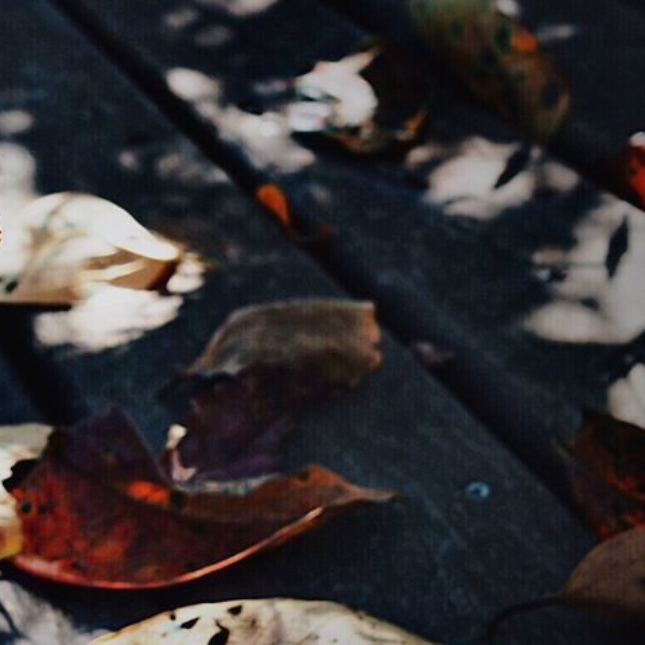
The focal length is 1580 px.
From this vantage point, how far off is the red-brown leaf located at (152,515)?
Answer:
14.1 inches
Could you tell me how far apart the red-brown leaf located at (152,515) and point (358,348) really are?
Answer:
3.3 inches
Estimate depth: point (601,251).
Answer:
17.7 inches
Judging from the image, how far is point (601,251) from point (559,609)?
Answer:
5.7 inches
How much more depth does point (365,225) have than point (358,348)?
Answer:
2.5 inches
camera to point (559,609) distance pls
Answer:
13.6 inches
